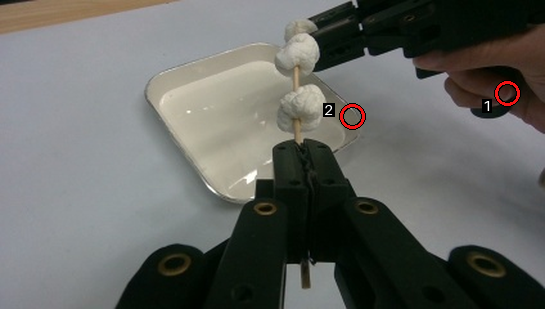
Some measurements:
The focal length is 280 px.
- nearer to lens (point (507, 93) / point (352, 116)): point (507, 93)
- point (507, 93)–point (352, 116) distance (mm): 109
